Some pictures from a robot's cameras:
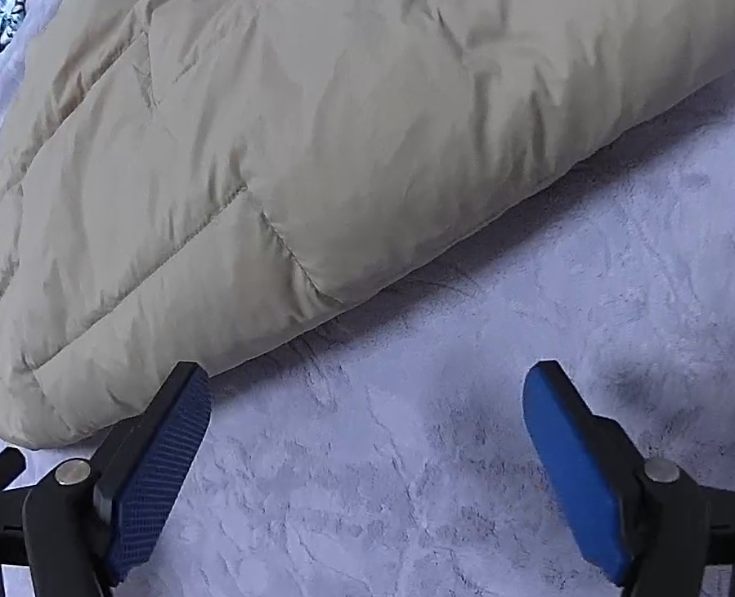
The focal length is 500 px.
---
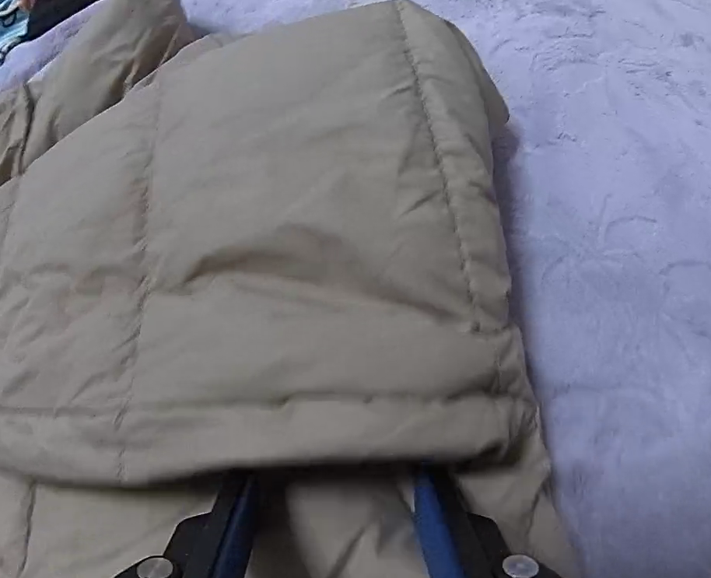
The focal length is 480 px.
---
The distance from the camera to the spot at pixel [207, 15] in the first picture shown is 18.0 cm.
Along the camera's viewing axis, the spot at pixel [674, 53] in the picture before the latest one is 10.0 cm out.
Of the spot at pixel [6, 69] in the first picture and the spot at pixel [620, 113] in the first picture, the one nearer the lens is the spot at pixel [620, 113] in the first picture.
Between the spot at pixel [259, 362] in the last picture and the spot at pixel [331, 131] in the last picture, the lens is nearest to the spot at pixel [259, 362] in the last picture.
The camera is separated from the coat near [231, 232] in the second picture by 13.4 cm.
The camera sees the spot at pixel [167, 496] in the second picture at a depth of 12.4 cm.
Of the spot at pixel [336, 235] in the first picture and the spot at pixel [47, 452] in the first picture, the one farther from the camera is the spot at pixel [47, 452] in the first picture.
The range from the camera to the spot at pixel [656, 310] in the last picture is 13.3 cm.
